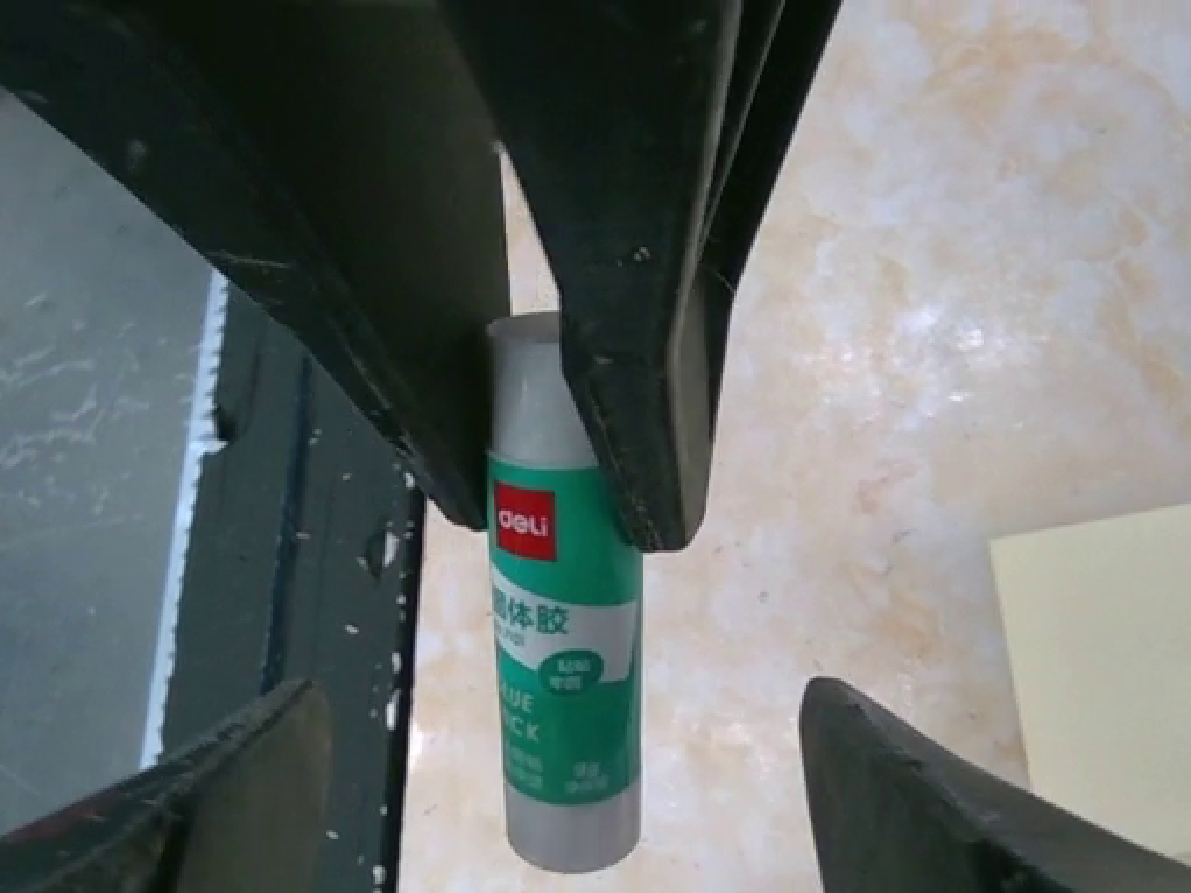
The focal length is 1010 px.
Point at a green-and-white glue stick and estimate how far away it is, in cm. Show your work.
Location: (560, 553)
Endpoints: (492, 592), (639, 592)
Span in the image = 639 − 492 = 147 px
Real span ≈ 1.8 cm
Distance = focal length × real span ÷ span in the image = 1010 × 1.8 ÷ 147 = 12.4 cm
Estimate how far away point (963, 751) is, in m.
0.284
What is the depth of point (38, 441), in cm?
50.7
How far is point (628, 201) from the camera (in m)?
0.070
